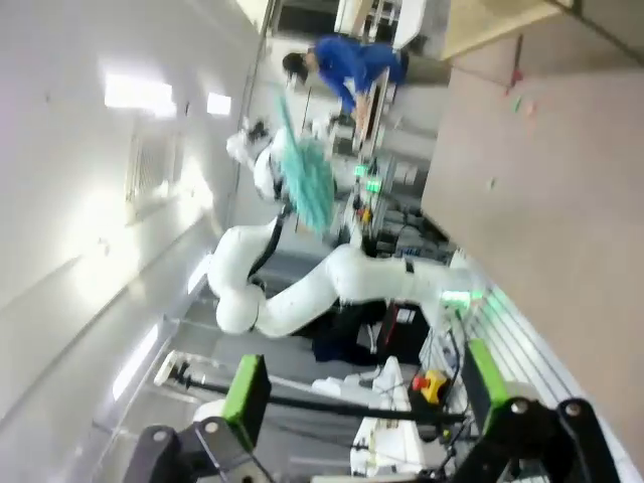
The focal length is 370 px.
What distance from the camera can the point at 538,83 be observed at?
1.629ft

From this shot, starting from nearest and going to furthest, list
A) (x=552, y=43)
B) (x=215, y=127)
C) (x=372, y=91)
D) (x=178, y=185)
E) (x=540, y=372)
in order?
(x=552, y=43)
(x=540, y=372)
(x=372, y=91)
(x=178, y=185)
(x=215, y=127)

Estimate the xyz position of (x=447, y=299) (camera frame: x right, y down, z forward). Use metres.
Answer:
(0.350, 0.126, 0.906)

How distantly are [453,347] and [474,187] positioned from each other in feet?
1.491

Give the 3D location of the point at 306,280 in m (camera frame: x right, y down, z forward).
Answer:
(-0.018, 0.075, 0.939)

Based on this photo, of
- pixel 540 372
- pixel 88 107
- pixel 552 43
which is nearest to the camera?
pixel 552 43

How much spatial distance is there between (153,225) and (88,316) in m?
1.150

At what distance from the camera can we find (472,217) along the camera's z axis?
718mm

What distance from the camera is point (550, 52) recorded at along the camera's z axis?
455 mm

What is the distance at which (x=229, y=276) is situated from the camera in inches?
36.63

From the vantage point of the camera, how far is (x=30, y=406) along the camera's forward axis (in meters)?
1.526

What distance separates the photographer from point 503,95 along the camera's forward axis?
0.625 meters

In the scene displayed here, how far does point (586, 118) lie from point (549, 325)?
11.57 inches

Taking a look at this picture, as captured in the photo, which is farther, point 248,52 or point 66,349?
point 248,52

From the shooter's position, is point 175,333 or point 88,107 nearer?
point 88,107

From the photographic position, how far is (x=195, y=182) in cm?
395.1

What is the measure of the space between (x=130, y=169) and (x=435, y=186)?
2316mm

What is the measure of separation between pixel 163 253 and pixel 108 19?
2.333m

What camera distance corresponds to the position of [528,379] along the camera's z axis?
0.604 m

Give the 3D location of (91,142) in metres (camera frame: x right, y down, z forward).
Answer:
(-1.364, -0.668, 1.893)

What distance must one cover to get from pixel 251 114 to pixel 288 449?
4.850 meters

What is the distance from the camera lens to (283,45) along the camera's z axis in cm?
513.8

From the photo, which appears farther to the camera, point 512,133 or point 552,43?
point 512,133
